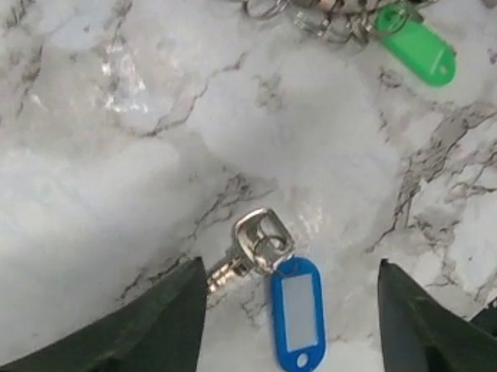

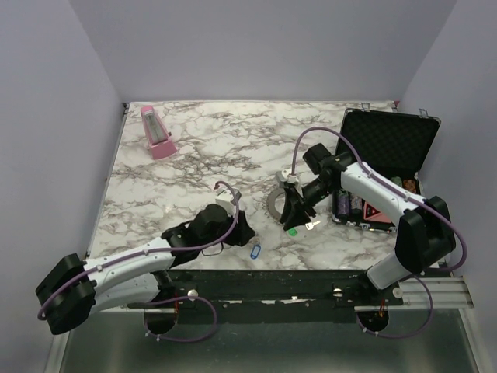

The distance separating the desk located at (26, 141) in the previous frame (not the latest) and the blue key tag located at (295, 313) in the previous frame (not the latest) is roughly twelve centimetres.
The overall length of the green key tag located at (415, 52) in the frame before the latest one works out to five centimetres.
